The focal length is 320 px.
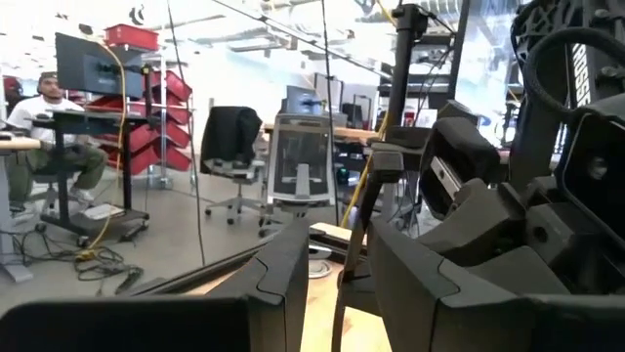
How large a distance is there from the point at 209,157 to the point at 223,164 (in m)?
0.157

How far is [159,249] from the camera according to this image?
2352 mm

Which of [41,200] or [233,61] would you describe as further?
[233,61]

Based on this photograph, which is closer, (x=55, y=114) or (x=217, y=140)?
(x=55, y=114)

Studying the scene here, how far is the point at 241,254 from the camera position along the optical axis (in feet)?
1.798

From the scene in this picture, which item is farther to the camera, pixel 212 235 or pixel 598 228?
pixel 212 235

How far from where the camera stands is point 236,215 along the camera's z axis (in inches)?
127.62

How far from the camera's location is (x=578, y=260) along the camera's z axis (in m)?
0.122

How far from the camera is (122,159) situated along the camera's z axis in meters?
2.742

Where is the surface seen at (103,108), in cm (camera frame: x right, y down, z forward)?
(-169.7, -56.7, 251.2)

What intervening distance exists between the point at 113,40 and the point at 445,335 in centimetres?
430.1

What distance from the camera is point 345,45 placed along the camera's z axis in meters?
4.575

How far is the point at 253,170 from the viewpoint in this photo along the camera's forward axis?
115.69 inches

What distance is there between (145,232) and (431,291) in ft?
9.816

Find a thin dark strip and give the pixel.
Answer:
(352, 258)

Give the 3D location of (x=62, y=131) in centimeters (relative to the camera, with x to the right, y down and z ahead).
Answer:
(-183.5, -34.4, 227.2)

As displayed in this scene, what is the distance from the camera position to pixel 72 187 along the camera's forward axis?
2637mm

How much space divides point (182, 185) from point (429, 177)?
13.830ft
